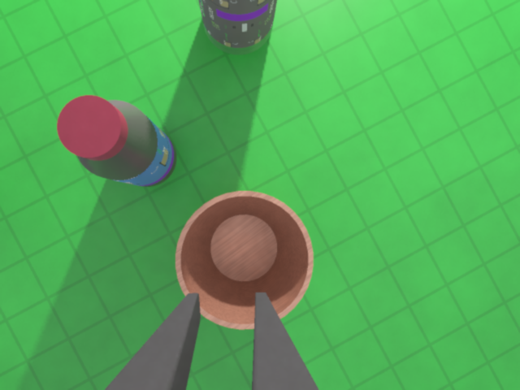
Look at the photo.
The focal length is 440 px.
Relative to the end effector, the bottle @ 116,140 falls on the left.
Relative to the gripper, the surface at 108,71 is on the left.
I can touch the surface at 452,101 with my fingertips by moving 15.9 centimetres right, 1.4 centimetres up and 26.0 centimetres forward.
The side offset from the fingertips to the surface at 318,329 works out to 5.2 centimetres right.
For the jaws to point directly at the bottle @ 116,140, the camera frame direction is up.
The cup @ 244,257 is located 22.4 centimetres from the end effector's fingertips.
